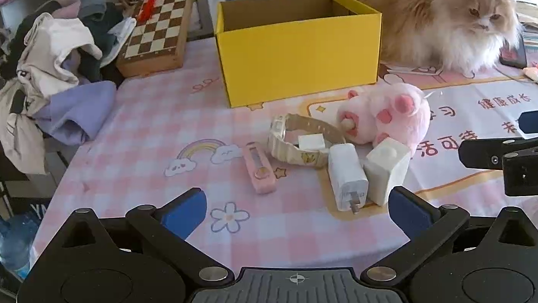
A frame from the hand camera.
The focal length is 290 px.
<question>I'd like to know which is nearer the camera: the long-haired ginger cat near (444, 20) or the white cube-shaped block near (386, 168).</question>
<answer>the white cube-shaped block</answer>
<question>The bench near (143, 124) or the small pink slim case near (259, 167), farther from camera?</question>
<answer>the bench</answer>
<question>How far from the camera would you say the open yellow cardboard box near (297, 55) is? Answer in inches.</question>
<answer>15 inches</answer>
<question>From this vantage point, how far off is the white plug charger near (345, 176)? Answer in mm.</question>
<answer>245 millimetres</answer>
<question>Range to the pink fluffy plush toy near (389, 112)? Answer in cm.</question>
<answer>29 centimetres</answer>
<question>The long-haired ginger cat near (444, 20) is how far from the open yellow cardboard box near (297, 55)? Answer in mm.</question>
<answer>271 millimetres</answer>
